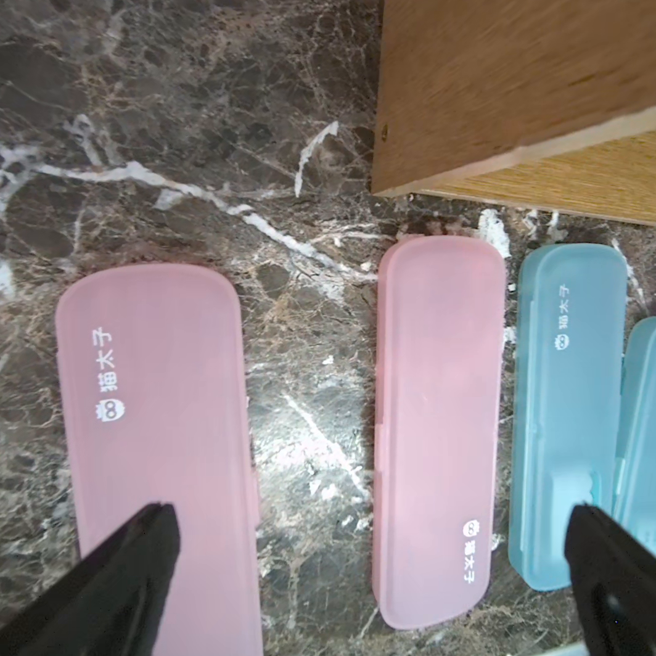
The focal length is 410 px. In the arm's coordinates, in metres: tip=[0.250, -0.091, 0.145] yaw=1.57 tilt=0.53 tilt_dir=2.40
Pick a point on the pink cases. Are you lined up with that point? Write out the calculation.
Pink cases: pixel (438, 423)
Going straight down, the gripper lands at: (277, 371)
Offset right in the picture ≈ 0.087 m
Offset up in the picture ≈ -0.032 m
Picture right, in the arm's axes = (cos(yaw), sin(yaw)) = (cos(1.57), sin(1.57)) = (0.001, 1.000)
Picture up, in the arm's axes = (-sin(yaw), cos(yaw)) = (-1.000, 0.001)
Move = offset right × picture right + offset up × picture up = 0.087 × (0.001, 1.000) + (-0.032) × (-1.000, 0.001) = (0.032, 0.087) m
New position = tip + move = (0.250, -0.091) + (0.032, 0.087) = (0.282, -0.004) m
Distance to move = √(0.032² + 0.087²) = 0.093 m
Lined up (within 0.02 m)? 0.093 ≥ 0.02, so no
